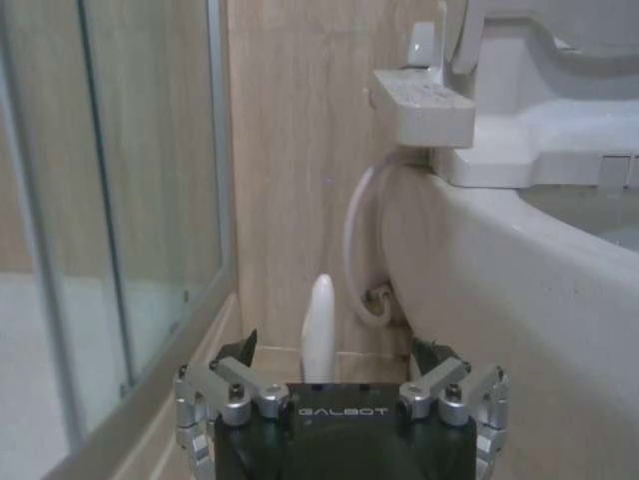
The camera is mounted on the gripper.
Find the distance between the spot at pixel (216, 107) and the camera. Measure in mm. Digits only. 717
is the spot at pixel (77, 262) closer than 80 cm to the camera yes
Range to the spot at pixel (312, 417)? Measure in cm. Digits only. 11.7
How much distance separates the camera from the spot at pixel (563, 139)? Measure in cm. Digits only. 34.7
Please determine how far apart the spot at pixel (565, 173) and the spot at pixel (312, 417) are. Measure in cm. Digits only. 37.7
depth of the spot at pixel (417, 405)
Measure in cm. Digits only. 11.6
